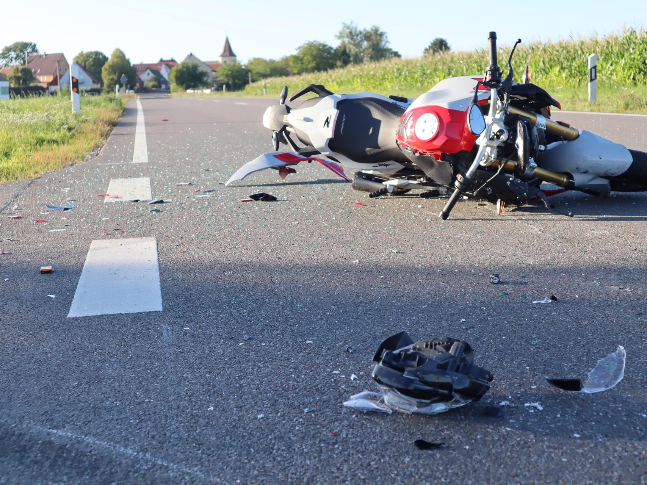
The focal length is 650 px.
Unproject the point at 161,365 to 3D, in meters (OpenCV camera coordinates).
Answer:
(-0.63, 0.48, 2.54)

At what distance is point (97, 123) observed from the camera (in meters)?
15.5

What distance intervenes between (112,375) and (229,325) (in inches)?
24.3

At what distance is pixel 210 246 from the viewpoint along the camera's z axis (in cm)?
434

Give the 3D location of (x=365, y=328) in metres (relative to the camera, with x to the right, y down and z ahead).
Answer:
(0.18, 0.37, 2.86)

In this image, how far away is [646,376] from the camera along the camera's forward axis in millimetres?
2333

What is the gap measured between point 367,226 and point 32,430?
3.05m

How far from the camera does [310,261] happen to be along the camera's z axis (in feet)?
12.9

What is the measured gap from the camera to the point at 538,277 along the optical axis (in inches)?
136

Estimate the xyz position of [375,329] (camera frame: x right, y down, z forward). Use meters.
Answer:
(0.23, 0.38, 2.85)

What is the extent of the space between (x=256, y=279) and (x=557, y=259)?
1.72 metres

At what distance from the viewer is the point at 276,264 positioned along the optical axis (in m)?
3.88

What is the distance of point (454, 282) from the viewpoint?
345cm

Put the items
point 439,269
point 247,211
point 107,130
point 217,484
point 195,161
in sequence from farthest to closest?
point 107,130 → point 195,161 → point 247,211 → point 439,269 → point 217,484

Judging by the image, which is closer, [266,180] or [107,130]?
[266,180]

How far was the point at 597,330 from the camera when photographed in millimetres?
2743

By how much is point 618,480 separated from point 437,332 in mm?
1087

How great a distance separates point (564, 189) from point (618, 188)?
0.57 meters

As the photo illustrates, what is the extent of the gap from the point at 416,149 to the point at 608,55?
17134 millimetres

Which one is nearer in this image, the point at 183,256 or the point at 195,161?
the point at 183,256

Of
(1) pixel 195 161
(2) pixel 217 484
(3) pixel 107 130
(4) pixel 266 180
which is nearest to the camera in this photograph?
(2) pixel 217 484

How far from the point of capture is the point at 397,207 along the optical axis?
5389mm

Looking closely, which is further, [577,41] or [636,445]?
[577,41]
